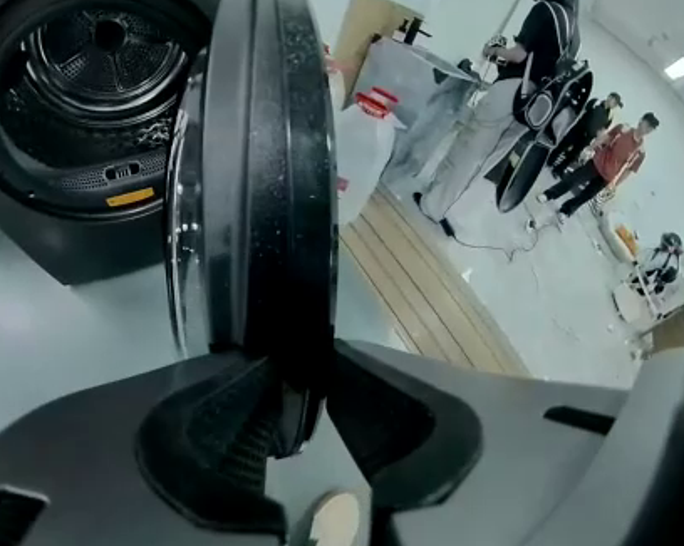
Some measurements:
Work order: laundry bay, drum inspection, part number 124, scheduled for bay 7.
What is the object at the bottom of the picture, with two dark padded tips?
It is a gripper with two jaws.
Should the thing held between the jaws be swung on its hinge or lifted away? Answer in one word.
Swung
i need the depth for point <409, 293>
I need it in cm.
around 104.9 cm
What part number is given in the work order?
part number 124
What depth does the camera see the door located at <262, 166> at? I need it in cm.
around 7.2 cm
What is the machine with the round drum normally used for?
drying or washing clothes
